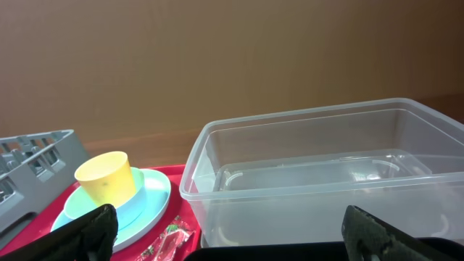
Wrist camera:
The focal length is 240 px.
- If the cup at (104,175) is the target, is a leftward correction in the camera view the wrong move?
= no
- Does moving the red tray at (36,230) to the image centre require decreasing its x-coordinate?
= no
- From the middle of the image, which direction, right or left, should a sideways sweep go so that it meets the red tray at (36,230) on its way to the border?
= left
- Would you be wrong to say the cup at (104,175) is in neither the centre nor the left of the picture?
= yes
